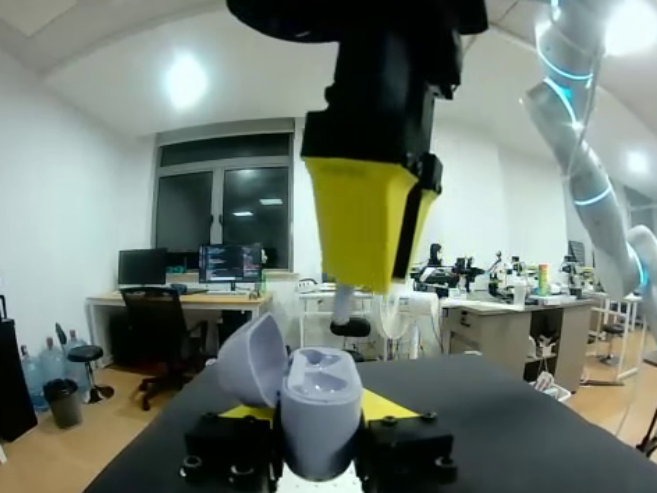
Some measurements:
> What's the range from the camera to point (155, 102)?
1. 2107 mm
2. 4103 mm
1.
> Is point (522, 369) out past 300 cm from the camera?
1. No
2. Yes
1.
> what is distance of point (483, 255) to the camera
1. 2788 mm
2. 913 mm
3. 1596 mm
1.
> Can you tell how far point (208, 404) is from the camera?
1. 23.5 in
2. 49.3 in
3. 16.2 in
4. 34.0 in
3.
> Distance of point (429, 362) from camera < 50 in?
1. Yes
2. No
1.
